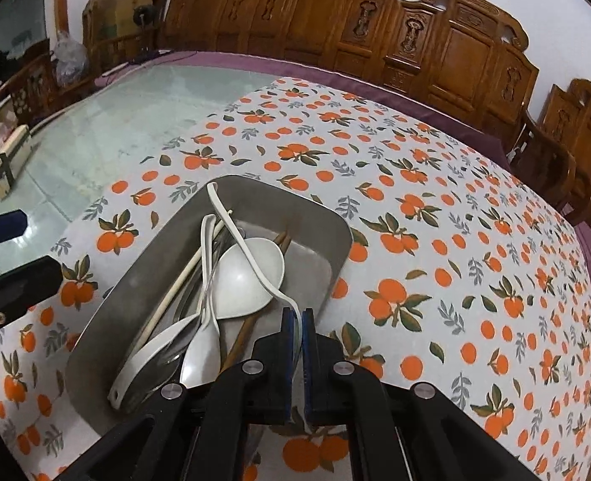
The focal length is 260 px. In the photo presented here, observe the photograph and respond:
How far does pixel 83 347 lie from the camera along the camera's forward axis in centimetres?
10.9

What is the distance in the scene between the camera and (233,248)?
0.189 m

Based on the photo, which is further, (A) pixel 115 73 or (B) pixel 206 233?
(A) pixel 115 73

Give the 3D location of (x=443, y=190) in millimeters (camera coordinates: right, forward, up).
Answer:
(211, 323, 73)

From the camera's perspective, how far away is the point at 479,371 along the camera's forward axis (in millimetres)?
171

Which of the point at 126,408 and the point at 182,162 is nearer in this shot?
the point at 126,408

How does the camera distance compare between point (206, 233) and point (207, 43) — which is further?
point (207, 43)

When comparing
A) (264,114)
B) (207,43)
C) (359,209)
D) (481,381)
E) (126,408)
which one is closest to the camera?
(126,408)

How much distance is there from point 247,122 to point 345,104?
0.212m

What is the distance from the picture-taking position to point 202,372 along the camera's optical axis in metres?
0.135

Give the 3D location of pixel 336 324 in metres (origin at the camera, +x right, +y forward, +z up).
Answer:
(0.032, 0.193, -0.065)

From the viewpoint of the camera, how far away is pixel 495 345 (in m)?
0.187

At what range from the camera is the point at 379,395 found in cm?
6.2

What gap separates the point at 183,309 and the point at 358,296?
143 mm

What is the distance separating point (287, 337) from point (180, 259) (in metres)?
0.136

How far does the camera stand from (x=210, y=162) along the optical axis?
29.7cm

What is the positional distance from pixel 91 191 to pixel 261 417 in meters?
0.347

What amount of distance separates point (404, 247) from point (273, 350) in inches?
7.92

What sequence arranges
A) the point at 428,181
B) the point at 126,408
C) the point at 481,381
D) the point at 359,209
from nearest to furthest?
the point at 126,408 < the point at 481,381 < the point at 359,209 < the point at 428,181

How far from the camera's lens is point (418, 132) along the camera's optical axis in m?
0.432

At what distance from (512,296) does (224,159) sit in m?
0.395

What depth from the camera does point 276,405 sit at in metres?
0.064

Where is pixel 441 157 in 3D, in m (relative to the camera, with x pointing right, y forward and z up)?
(0.255, 0.386, 0.148)
